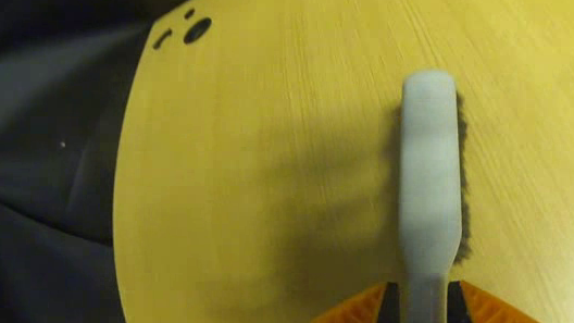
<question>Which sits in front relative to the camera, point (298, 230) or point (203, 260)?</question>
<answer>point (298, 230)</answer>
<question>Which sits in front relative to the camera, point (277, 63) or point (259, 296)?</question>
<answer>point (259, 296)</answer>
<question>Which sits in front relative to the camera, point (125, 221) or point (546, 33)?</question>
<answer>point (546, 33)</answer>
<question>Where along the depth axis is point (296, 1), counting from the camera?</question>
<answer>0.335 meters</answer>
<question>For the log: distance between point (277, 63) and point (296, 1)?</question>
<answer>0.095 meters</answer>
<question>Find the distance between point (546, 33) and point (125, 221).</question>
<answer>0.442 meters</answer>
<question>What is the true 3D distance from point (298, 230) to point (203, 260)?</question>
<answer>0.096 meters</answer>
